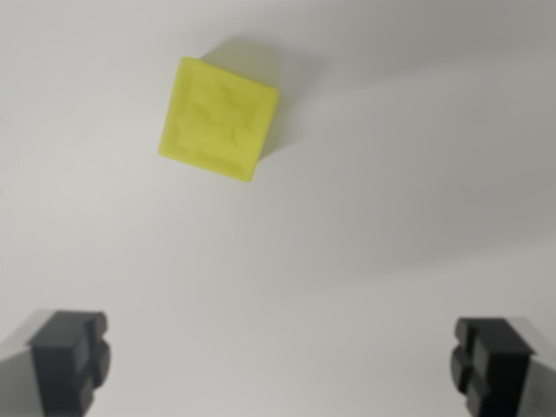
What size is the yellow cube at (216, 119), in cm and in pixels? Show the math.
Real span ≈ 5.3 cm
Edge pixels: (170, 104), (266, 136)
Apparent span = √((266 − 170)² + (136 − 104)²) = 101 px
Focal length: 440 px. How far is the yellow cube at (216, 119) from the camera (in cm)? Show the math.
Distance = focal length × real span / apparent span = 440 × 5.3 / 101 = 23.1 cm
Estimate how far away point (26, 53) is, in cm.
27.2
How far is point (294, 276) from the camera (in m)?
0.324
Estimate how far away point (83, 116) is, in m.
0.285
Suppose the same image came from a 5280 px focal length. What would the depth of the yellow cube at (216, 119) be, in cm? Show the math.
Distance = focal length × real span / apparent span = 5280 × 5.3 / 101 = 277.1 cm
